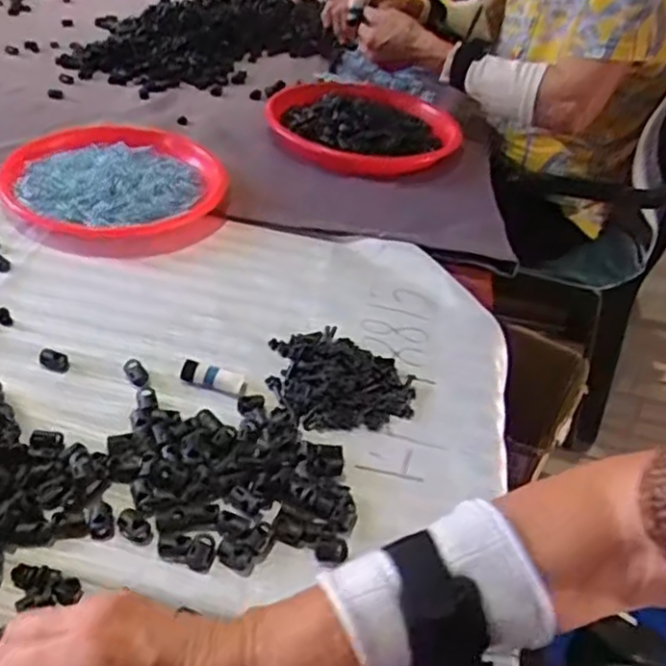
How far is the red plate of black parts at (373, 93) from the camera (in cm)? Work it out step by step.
Edges: (266, 120), (462, 139)
True span ≈ 23.3 cm
Span in pixels = √((462 − 266)² + (139 − 120)²) = 197 px
Focal length ≈ 700 px
Depth = focal length × true span / span in pixels = 700 × 23.3 / 197 = 82.8 cm
